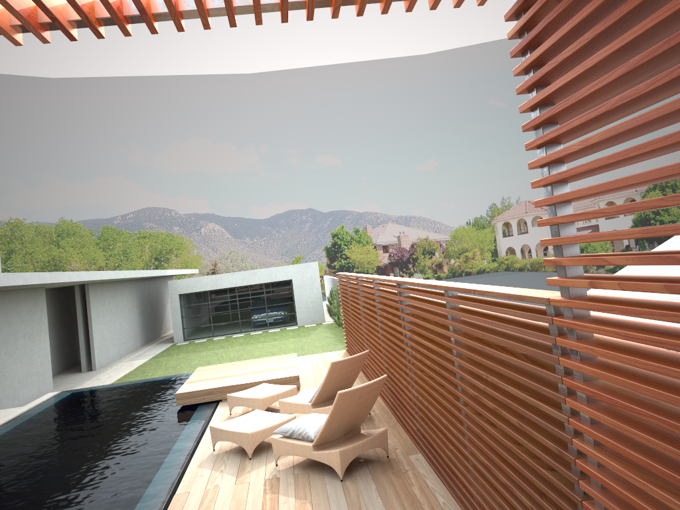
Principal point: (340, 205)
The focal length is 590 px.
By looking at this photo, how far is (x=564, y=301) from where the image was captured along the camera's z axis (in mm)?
2414

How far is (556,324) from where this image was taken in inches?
98.9

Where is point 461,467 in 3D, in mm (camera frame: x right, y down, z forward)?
(907, 1962, 4392)

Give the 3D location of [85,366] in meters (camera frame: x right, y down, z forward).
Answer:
(-8.70, 5.48, 20.05)

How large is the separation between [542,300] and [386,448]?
3840 mm

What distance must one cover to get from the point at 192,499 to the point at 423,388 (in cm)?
238

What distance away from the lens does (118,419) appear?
363 inches

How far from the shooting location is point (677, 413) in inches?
73.9

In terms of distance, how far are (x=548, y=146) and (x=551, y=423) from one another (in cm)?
130

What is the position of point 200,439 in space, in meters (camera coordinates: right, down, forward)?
(-1.81, 3.03, 7.61)

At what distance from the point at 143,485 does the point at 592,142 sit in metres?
5.82

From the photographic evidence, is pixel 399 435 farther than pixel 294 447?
Yes

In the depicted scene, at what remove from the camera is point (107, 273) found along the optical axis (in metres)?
17.7

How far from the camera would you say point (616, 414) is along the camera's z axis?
221cm

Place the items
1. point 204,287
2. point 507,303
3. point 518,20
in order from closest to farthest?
point 518,20, point 507,303, point 204,287

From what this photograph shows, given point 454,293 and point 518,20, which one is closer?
point 518,20

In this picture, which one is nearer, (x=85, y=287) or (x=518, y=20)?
(x=518, y=20)

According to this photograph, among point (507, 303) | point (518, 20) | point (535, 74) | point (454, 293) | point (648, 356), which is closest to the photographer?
point (648, 356)

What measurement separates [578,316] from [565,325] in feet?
0.21

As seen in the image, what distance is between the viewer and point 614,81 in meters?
1.91

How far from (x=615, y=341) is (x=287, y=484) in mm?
4153

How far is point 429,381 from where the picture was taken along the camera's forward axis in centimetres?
511

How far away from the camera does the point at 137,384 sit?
12239mm
